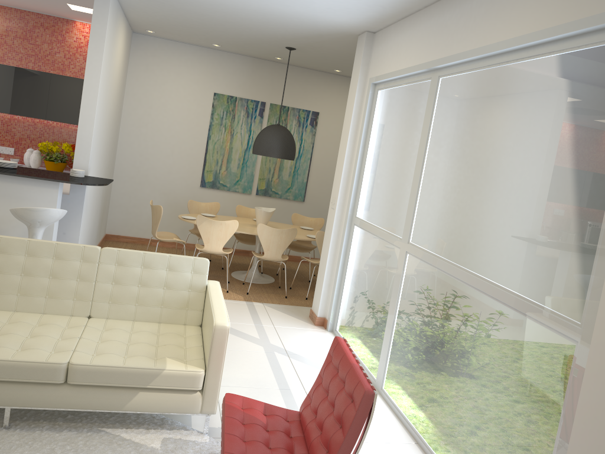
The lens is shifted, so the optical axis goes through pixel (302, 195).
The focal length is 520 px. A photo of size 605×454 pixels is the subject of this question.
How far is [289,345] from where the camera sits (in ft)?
16.4

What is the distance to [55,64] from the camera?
25.1 feet

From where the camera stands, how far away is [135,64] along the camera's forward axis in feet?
25.9

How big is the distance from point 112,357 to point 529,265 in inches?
96.5

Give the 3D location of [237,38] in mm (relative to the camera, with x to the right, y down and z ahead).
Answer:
(-865, -2112, 6996)

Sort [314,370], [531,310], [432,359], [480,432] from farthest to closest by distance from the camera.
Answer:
[314,370], [432,359], [480,432], [531,310]

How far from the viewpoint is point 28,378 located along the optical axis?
2.93 metres

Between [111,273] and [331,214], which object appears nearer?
[111,273]

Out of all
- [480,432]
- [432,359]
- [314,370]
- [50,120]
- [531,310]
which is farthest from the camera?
[50,120]

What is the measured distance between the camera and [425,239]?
3.92 meters

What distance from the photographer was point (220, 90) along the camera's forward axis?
27.0 feet

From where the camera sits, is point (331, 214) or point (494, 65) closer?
point (494, 65)

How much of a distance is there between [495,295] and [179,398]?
6.45ft

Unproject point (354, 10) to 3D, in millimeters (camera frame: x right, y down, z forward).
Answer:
(481, -1703, 4814)

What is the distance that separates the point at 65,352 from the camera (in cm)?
311

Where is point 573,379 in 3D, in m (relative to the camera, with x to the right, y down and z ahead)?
(1.20, 0.81, 2.30)

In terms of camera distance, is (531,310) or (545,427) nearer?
(545,427)

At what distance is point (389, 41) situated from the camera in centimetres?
505

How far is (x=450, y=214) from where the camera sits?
363cm

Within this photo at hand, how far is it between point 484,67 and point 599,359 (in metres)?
2.00

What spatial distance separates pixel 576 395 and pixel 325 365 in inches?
51.4

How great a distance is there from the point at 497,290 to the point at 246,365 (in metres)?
2.29

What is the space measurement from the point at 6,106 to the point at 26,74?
0.51m
